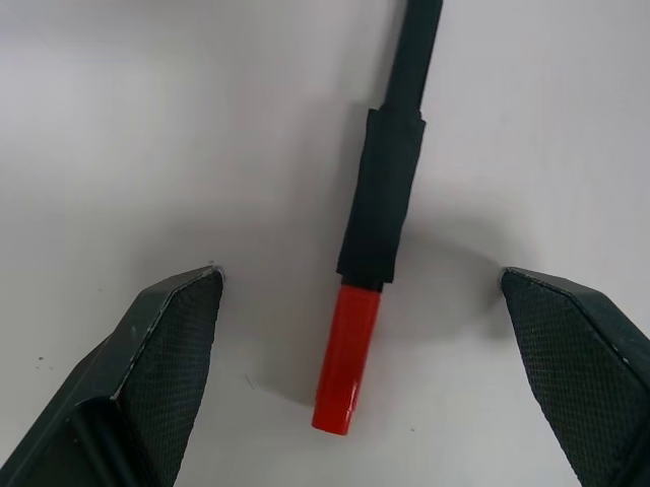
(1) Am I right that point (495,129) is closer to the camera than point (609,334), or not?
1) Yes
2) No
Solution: 2
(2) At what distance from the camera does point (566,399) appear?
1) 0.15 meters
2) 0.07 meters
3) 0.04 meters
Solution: 2
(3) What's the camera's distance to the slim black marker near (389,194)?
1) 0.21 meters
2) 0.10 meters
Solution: 2
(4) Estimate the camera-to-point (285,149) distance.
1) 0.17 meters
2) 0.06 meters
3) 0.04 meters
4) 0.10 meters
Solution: 4
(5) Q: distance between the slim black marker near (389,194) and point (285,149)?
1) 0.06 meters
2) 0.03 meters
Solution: 2
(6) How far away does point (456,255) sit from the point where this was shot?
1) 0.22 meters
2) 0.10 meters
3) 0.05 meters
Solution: 2
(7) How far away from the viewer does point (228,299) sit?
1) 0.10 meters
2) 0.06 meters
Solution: 1
